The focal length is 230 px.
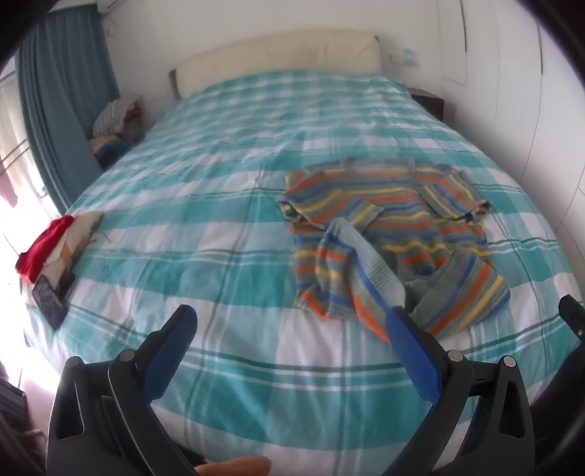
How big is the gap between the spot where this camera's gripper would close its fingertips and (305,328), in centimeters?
14.0

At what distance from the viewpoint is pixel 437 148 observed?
1.627ft

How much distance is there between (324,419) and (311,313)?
13.0 centimetres

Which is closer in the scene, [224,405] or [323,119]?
[224,405]

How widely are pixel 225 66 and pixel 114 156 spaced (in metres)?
1.250

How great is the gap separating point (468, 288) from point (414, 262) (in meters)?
0.093

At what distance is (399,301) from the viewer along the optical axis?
20.5cm

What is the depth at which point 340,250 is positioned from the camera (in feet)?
0.953

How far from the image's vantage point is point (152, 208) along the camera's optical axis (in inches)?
19.92

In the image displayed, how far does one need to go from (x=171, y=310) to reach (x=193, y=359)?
0.295ft

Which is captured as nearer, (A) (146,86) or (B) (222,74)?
(B) (222,74)

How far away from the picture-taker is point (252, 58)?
1.213m

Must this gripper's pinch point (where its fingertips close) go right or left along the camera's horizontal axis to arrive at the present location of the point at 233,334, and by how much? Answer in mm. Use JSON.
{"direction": "left", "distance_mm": 71}

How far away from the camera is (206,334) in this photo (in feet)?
0.866

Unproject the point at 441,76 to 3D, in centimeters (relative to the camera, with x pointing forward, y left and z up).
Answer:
(120.5, -130.7, 142.3)

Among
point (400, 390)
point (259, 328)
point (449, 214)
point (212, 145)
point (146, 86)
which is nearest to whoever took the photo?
point (400, 390)

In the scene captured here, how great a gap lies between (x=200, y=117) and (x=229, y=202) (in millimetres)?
1114

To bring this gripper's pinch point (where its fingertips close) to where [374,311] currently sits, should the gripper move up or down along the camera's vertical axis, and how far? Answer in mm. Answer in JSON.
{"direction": "down", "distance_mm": 40}

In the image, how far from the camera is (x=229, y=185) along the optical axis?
0.502 metres

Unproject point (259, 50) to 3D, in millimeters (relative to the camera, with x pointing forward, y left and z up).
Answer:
(1178, 218, 1378)

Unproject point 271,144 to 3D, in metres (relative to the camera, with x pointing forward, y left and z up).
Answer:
(0.652, 0.056, 0.301)

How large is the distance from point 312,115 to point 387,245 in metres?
0.790

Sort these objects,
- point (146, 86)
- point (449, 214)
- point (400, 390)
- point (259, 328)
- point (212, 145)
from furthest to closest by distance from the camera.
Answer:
point (146, 86), point (212, 145), point (449, 214), point (259, 328), point (400, 390)

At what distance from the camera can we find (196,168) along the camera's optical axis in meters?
0.617

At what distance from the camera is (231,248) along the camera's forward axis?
369 millimetres

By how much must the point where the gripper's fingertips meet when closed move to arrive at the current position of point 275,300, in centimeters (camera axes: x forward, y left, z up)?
(15.7, 1.9, -4.1)

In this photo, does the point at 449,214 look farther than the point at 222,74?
No
